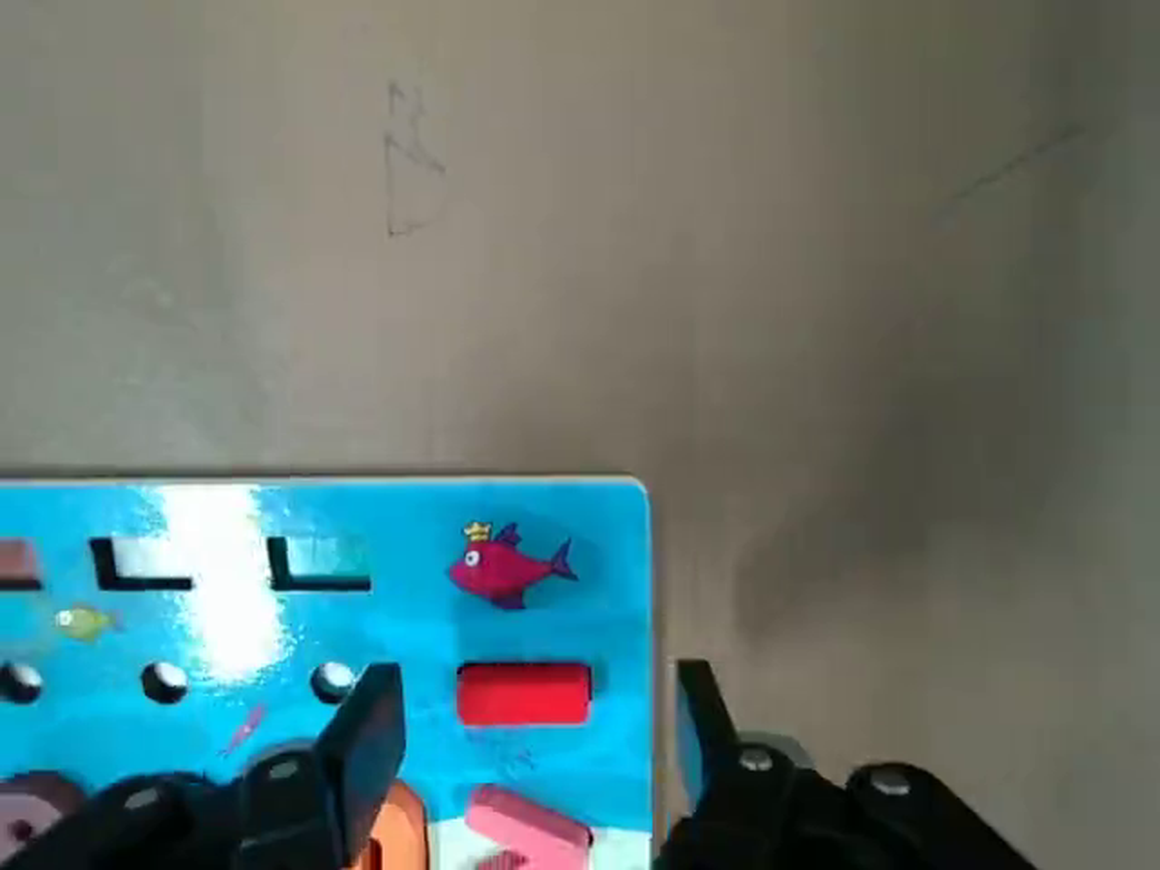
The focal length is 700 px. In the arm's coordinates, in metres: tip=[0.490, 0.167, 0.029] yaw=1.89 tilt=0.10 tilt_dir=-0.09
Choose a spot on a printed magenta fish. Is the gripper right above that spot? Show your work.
Printed magenta fish: pixel (512, 560)
Going straight down, the gripper lands at: (551, 640)
Gap right in the image: about -0.009 m
Gap up in the image: about 0.021 m
Image right, in the arm's axes = (cos(yaw), sin(yaw)) = (cos(1.89), sin(1.89)) = (-0.314, 0.949)
Image up, in the arm's axes = (-sin(yaw), cos(yaw)) = (-0.949, -0.314)
Move = gap right * image right + gap up * image up = -0.009 * (-0.314, 0.949) + 0.021 * (-0.949, -0.314) = (-0.017, -0.015) m
Goal = tip + move = (0.490, 0.167) + (-0.017, -0.015) = (0.473, 0.152) m
Length of the move = sqrt((-0.017)^2 + (-0.015)^2) = 0.023 m
Lined up (within 0.02 m)? 0.023 >= 0.02, so no
